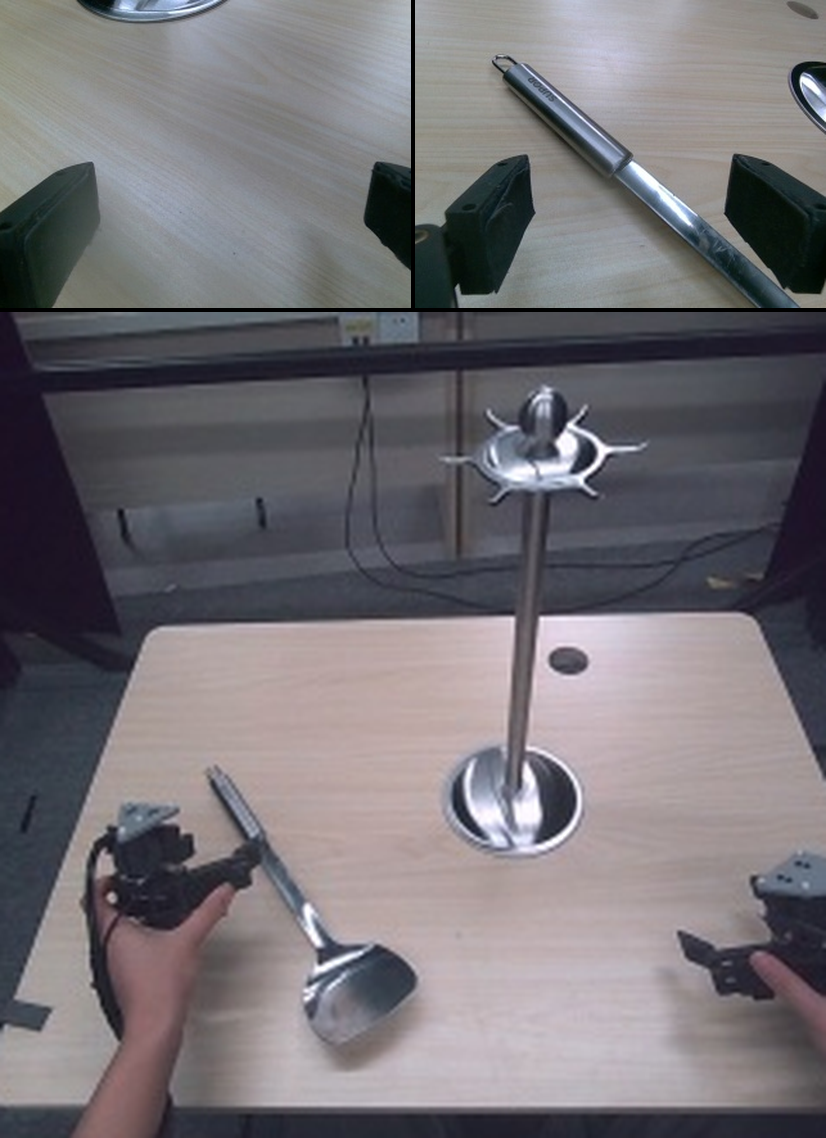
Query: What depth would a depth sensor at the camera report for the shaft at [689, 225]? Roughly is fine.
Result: approximately 15 centimeters
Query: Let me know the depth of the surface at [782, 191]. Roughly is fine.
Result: approximately 8 centimeters
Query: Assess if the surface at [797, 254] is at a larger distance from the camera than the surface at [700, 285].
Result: no
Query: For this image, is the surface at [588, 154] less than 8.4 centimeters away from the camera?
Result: no
